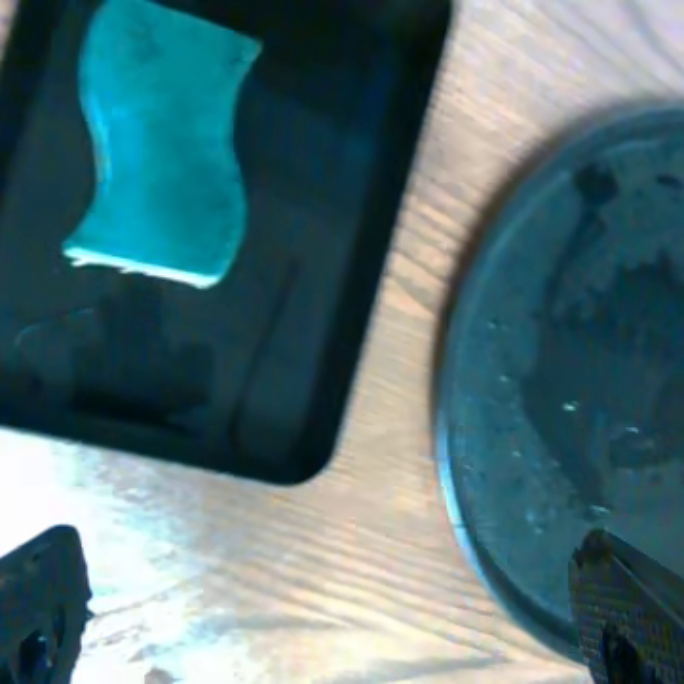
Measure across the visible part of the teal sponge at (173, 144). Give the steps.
Actual span ≈ 6.4 cm
Opposite edges: (89, 136), (235, 150)
Span in the image = √((235 − 89)² + (150 − 136)²) = 147 px
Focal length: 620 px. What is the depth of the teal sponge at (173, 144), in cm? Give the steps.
Distance = focal length × actual span / span in the image = 620 × 6.4 / 147 = 27.0 cm
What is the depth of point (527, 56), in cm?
36.6
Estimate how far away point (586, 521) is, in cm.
39.4
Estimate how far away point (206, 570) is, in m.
0.324
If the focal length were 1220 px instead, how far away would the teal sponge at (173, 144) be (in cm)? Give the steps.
Distance = focal length × actual span / span in the image = 1220 × 6.4 / 147 = 53.1 cm
